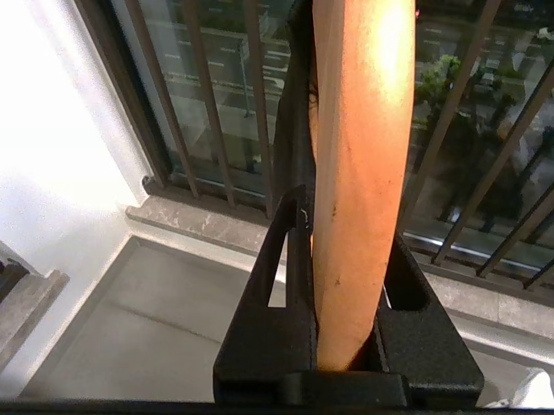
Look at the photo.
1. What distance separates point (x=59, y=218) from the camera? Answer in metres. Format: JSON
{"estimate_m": 1.139}
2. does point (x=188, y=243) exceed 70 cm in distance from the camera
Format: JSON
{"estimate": true}
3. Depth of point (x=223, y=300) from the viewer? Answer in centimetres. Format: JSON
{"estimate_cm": 140.7}
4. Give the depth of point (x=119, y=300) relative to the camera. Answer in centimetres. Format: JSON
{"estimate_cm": 143.8}
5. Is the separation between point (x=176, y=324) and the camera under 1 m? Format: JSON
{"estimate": false}
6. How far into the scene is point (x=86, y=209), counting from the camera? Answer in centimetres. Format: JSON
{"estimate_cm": 122.0}
